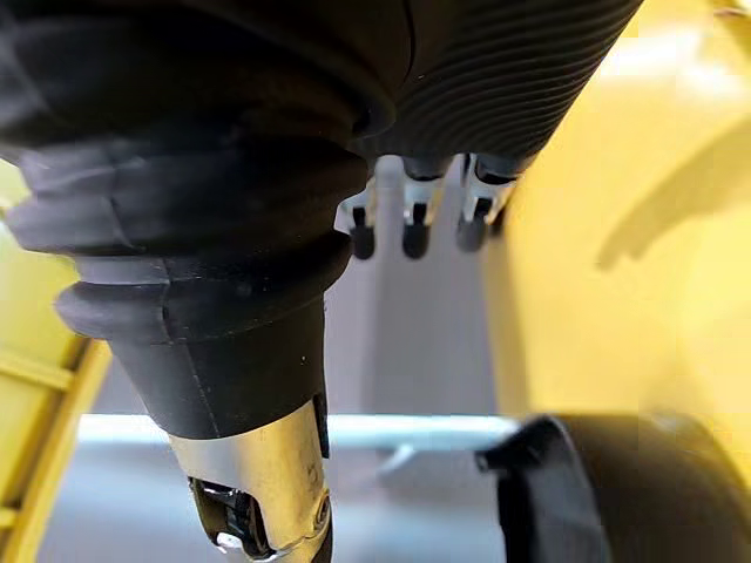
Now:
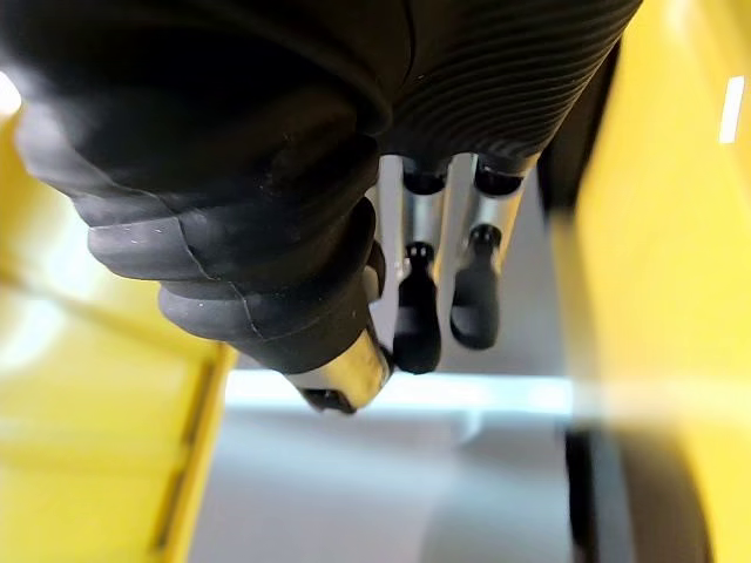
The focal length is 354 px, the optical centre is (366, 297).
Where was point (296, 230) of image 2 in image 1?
on the gripper
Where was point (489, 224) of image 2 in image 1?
moved
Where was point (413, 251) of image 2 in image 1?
moved
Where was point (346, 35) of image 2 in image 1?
on the gripper
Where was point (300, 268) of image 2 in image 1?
on the gripper
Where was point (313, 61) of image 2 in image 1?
on the gripper
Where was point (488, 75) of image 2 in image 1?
on the gripper
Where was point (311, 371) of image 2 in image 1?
on the gripper
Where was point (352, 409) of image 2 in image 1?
on the gripper
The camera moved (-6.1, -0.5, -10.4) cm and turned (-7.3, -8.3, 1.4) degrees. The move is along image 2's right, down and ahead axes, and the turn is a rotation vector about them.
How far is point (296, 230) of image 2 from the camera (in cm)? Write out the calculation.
Same point in image 1: it moves with the camera, so can't triangulate
Estimated depth: about 5.8 cm
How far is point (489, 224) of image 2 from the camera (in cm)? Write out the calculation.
Same point in image 1: it moved, so can't triangulate
Estimated depth: about 13.2 cm
